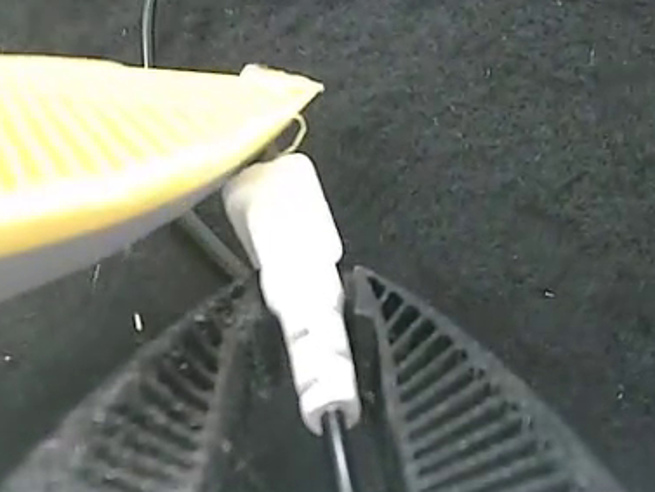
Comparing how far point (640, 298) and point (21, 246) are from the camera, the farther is point (640, 298).
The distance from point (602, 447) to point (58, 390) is 13 cm.
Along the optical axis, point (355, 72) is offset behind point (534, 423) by 12 cm.
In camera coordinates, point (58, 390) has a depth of 19 cm.
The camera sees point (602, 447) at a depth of 19 cm.
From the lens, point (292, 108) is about 12 cm away.
